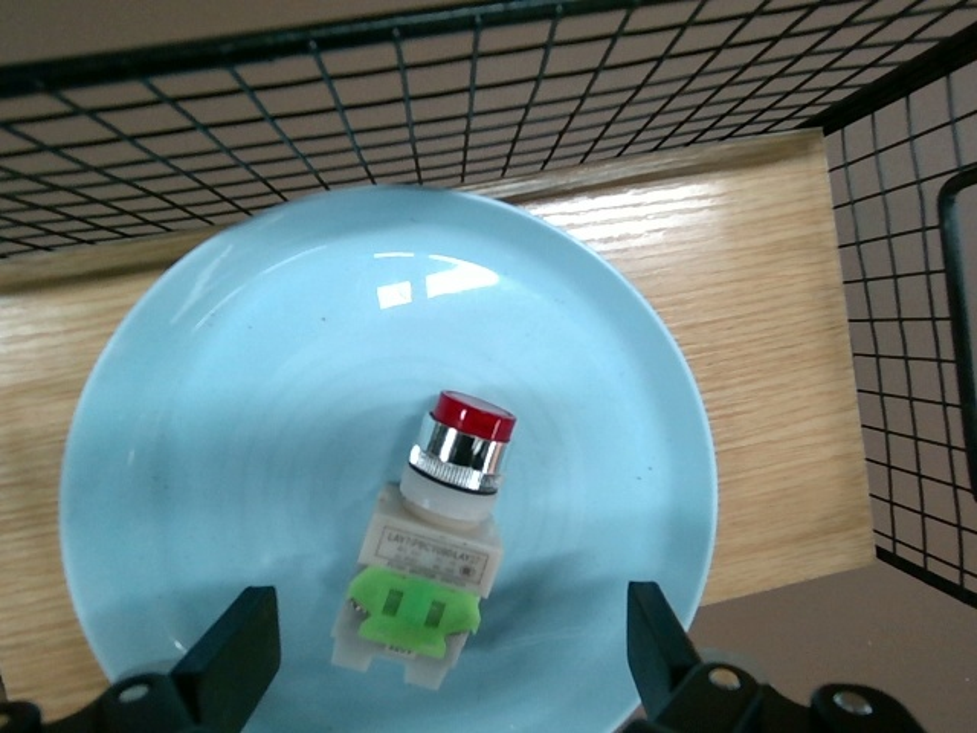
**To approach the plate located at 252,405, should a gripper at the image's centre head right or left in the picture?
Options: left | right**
left

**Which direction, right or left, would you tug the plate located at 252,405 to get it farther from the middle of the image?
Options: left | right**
left

